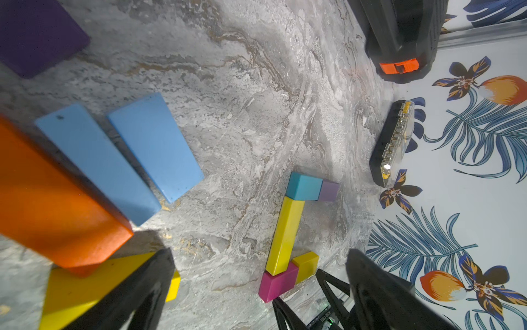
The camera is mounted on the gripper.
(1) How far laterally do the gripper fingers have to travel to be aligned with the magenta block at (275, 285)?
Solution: Right 2.0cm.
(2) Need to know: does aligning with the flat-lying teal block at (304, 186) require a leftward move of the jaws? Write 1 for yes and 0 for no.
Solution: 0
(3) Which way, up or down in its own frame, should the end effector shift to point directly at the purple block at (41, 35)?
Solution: Up.
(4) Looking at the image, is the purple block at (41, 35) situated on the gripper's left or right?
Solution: Left.
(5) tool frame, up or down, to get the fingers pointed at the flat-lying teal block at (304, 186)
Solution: Down.
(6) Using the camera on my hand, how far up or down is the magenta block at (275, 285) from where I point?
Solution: Down 14.8cm.
